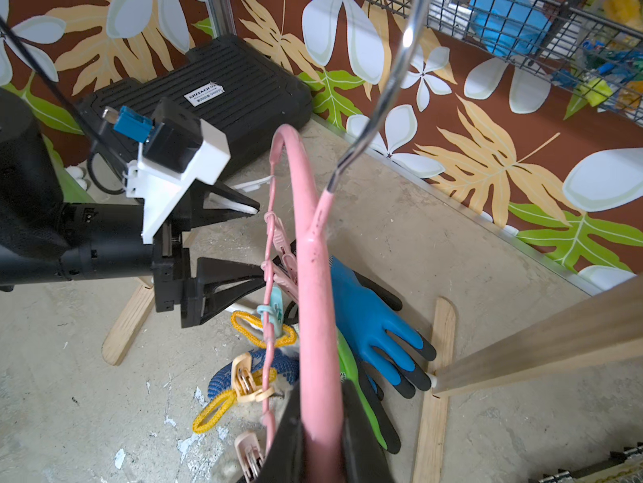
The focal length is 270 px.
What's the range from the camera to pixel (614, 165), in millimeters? 345 mm.
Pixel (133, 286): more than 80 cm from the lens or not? no
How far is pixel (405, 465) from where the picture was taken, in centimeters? I'd say 32.4 cm.
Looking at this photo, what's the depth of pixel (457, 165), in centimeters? 48.6 cm.
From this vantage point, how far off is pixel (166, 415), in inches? Somewhere near 13.3 in.
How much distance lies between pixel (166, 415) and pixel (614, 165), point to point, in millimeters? Somewhere around 640 mm.
